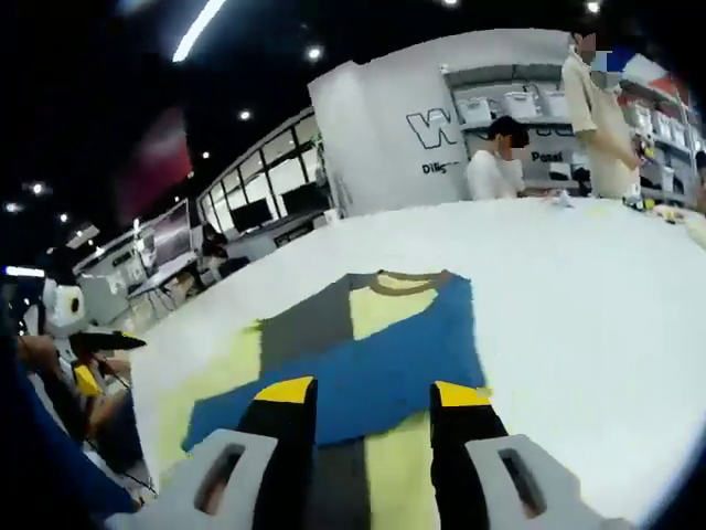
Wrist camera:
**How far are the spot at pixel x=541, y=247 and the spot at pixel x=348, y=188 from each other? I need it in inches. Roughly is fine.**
102 inches.

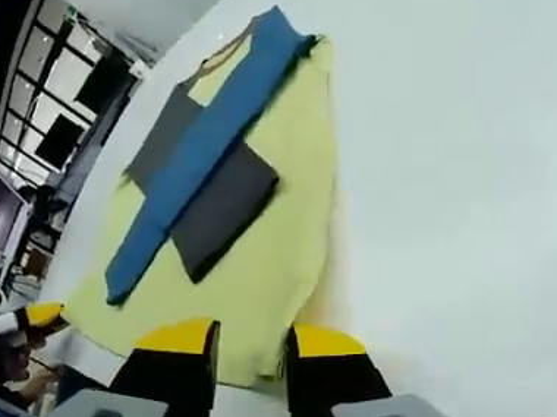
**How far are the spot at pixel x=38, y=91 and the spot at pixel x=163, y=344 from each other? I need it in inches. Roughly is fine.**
204 inches.

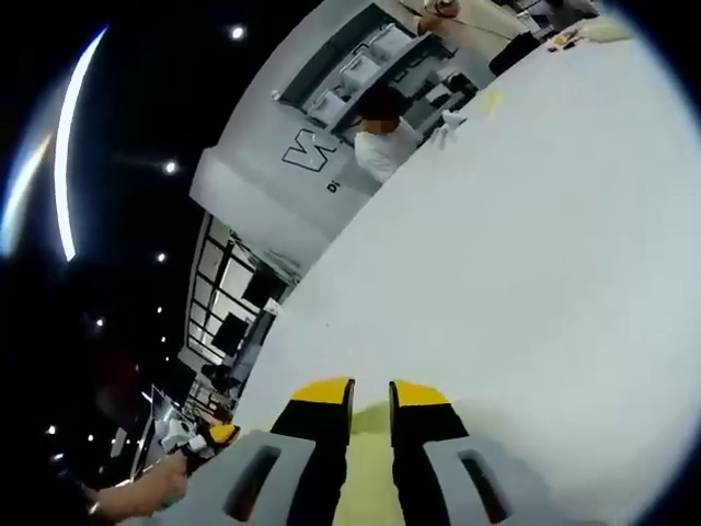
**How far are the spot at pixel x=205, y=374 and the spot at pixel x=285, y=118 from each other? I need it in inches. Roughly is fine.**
142 inches.

